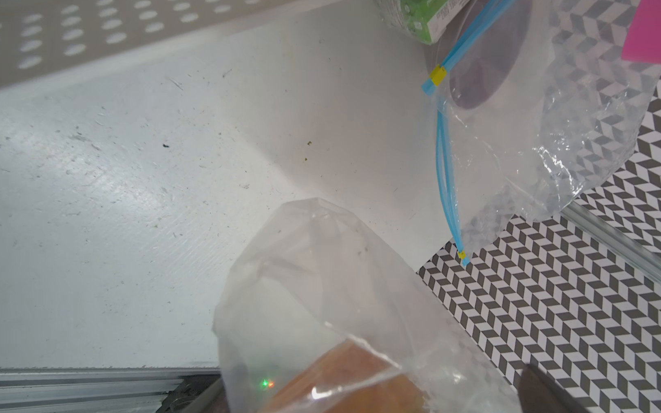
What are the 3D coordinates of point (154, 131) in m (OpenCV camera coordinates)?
(-0.129, -0.052, 0.224)

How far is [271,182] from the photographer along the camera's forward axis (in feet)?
0.984

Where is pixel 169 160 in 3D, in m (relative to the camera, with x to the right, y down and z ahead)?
(-0.128, -0.034, 0.240)

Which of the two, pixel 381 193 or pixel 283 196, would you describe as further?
pixel 381 193

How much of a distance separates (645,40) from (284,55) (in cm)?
23.2

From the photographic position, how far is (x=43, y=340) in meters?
0.285

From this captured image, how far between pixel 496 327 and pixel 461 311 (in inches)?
3.31

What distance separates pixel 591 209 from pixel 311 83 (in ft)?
2.245

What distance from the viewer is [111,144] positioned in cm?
21.7

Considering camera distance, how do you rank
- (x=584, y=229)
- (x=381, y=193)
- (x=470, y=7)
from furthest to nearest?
(x=584, y=229) > (x=381, y=193) > (x=470, y=7)

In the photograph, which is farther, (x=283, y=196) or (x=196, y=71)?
(x=283, y=196)

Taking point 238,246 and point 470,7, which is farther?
point 238,246

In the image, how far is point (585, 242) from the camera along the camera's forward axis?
576 millimetres

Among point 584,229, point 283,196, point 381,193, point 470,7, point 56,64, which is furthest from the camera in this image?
point 584,229

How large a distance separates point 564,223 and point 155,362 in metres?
0.855

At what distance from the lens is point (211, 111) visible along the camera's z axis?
23.2cm

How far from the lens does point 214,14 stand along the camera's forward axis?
0.466ft

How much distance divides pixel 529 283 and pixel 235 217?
678mm

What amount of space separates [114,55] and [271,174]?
173 millimetres

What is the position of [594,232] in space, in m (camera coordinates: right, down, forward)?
(0.607, 0.054, 0.555)

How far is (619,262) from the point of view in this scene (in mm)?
530

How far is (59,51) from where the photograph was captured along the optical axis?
0.130 m

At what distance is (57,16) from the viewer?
150 mm
